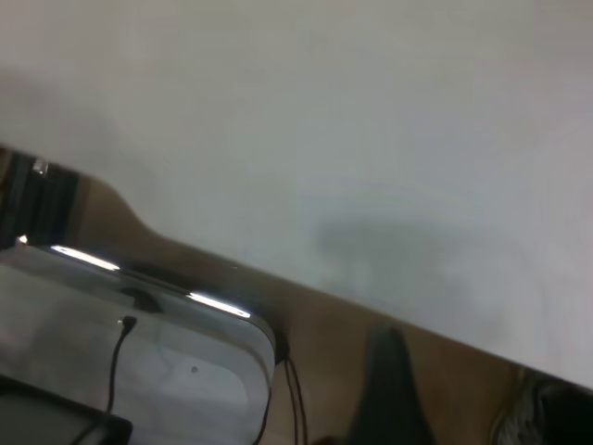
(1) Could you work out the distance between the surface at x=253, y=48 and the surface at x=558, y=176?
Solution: 24.7 cm
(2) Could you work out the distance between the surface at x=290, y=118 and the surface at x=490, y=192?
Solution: 16.0 cm
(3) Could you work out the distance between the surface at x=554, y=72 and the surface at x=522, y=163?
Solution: 7.1 cm
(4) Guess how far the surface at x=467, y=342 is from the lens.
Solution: 42.4 cm
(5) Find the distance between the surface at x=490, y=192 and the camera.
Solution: 42.4 cm
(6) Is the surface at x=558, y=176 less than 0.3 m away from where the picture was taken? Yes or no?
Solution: no
